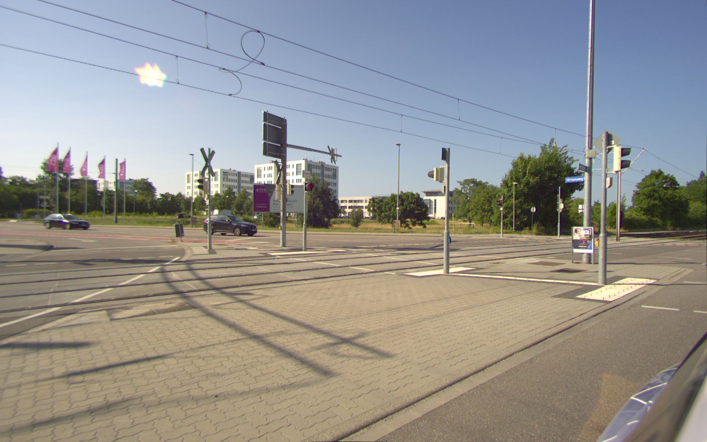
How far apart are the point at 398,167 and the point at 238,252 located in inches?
952

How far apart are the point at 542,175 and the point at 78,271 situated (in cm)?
4290

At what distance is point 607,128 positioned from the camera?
28.2ft

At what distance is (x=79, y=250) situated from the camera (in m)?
16.1

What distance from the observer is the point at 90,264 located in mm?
11309

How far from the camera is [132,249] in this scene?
54.0ft

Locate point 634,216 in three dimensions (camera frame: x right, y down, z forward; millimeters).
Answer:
(47393, -122, 60708)

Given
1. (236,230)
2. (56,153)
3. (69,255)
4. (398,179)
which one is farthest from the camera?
(56,153)

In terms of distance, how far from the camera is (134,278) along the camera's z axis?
9.15m

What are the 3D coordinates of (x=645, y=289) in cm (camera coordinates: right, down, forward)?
(632, 149, 777)

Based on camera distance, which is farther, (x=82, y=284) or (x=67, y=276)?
(x=67, y=276)

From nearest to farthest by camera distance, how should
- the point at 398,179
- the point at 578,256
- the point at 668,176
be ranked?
the point at 578,256
the point at 398,179
the point at 668,176

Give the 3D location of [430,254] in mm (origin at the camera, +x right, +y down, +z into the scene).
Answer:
(3551, 1582, 15923)

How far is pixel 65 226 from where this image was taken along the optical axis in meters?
34.5

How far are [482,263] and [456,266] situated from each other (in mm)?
1387

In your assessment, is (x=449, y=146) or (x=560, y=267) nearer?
(x=449, y=146)

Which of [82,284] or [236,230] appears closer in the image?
[82,284]

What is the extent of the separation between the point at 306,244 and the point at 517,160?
1216 inches

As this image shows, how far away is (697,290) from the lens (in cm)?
761

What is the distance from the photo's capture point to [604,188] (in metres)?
8.46

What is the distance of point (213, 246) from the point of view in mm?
18348

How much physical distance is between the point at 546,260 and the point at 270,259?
1011 centimetres

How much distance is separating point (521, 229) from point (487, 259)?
3030 centimetres
